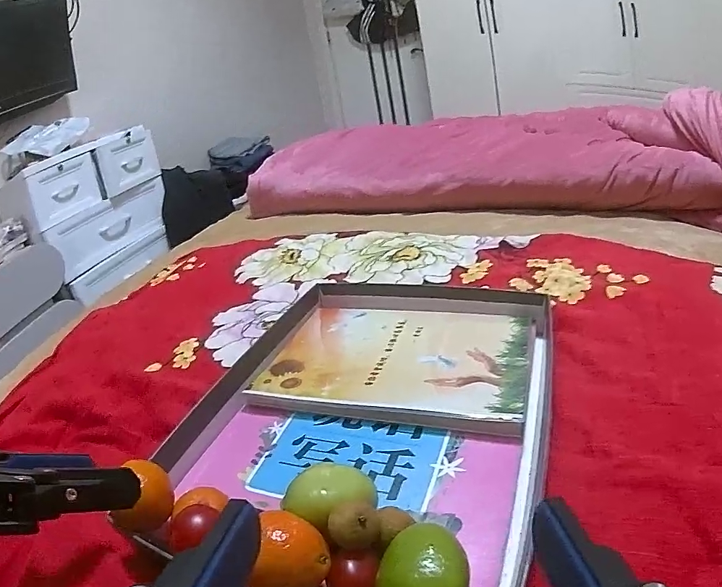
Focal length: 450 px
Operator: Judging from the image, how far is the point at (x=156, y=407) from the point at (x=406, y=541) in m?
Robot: Approximately 0.265 metres
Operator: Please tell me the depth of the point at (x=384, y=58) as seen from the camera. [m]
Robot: Approximately 3.091 metres
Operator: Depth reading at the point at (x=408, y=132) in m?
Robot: Approximately 0.909 metres
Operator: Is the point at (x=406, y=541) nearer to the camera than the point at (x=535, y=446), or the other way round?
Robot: The point at (x=406, y=541)
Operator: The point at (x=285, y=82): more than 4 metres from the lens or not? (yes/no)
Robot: No
